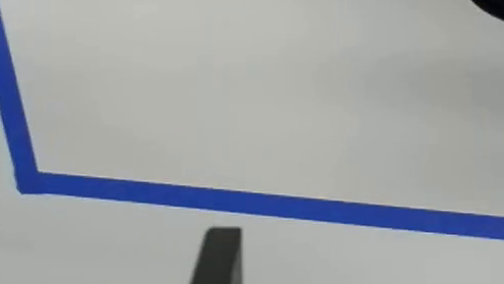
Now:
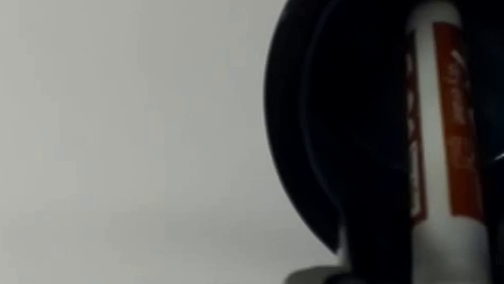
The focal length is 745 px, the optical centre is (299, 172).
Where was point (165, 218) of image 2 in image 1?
[390, 5]
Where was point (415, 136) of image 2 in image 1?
out of view
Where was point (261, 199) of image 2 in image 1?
out of view
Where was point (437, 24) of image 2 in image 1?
out of view
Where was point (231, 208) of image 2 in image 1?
out of view
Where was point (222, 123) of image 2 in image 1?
out of view
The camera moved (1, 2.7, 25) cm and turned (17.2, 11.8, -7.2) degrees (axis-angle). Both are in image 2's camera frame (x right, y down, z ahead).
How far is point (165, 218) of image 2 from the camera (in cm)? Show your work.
Match in image 1: (390, 5)
Lens distortion: small
Corrected for the turn = (390, 5) rotated by (-17.2, -11.8, 7.2) degrees = (241, 235)
Shift in x = 241 - 165 = 76 px
Pixels from centre = 241 - 299 = -58 px
Depth = (focal length · move right - pixels from centre · move ahead) / shift = (745 · 1 - (-58) · 25) / 76 = (745 - (-1450)) / 76 = 2195 / 76 = 28.9 cm
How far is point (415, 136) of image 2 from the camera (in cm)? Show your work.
Match in image 1: out of view, so can't triangulate
Estimated depth ≈ 19.5 cm
